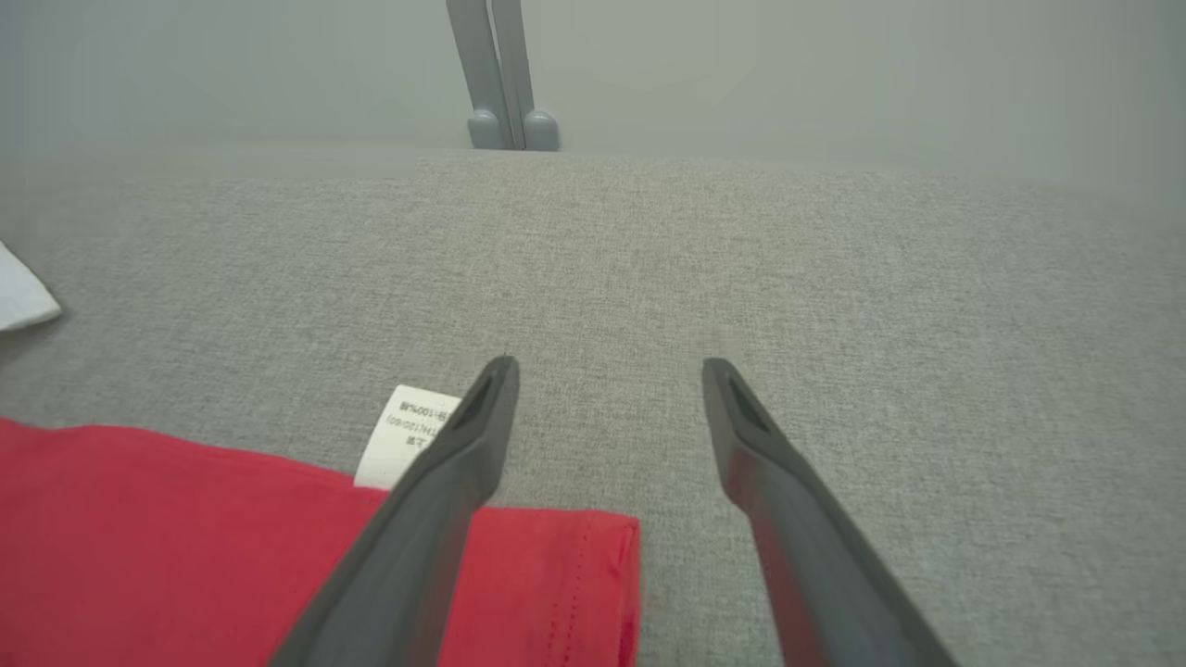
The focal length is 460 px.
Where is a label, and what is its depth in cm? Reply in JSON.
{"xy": [418, 410], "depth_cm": 13.9}
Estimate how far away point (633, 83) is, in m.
0.489
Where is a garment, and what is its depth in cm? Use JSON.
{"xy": [174, 538], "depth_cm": 13.2}
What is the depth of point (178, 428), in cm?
15.7
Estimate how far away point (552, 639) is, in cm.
11.9
